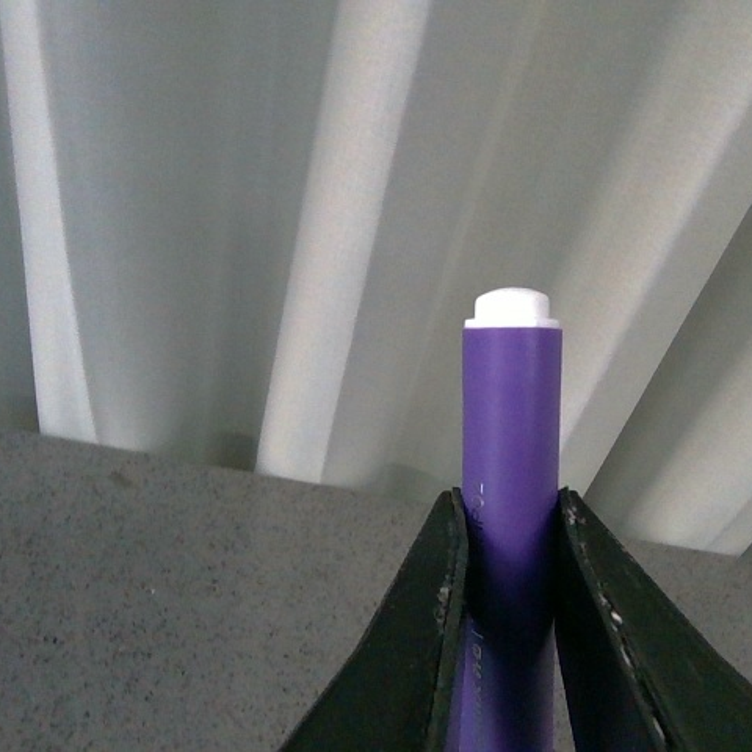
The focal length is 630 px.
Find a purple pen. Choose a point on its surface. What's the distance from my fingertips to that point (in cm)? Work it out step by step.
Where the fingertips would meet: at (501, 517), depth ≈ 10.2 cm
Purple pen: at (503, 697), depth ≈ 8.9 cm
Forward = object depth − fingertip depth = 8.9 − 10.2 = -1.3 cm
Right of the fingertips ≈ -0.1 cm
Down from the fingertips ≈ 2.3 cm
Distance = √(forward² + right² + down²) = √((-1.3)² + (-0.1)² + 2.3²) = 2.6 cm
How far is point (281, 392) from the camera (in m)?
0.401
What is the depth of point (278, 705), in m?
0.303
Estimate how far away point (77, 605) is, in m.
0.314
